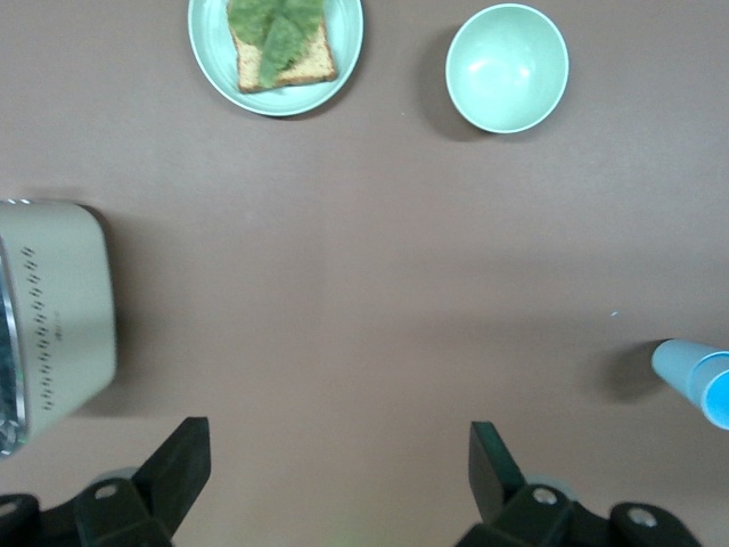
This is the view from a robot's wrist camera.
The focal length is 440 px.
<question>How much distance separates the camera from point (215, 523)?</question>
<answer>Approximately 63.3 cm</answer>
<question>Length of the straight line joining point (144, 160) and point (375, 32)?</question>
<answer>Approximately 32.3 cm</answer>
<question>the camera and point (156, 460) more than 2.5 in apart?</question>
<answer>Yes</answer>
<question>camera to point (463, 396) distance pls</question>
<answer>Approximately 60.4 cm</answer>
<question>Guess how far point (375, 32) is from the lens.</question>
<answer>Approximately 52.4 cm</answer>
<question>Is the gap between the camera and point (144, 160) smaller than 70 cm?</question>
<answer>Yes</answer>
